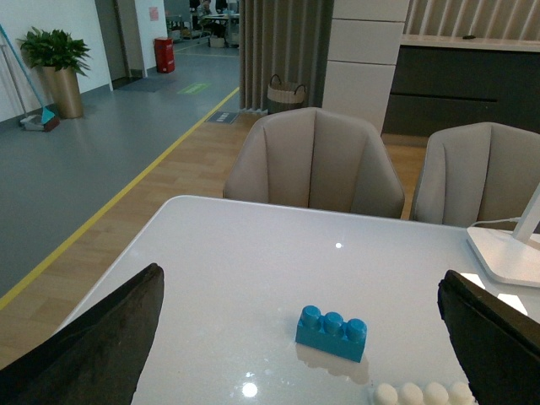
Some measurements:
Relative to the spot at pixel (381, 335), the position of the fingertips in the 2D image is higher.
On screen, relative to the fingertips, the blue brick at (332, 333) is lower.
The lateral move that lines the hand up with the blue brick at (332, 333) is 7.5 cm to the right.
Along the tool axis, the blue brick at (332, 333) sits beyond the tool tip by 22.7 cm.
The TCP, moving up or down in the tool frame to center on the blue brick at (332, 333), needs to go 30.2 cm down.
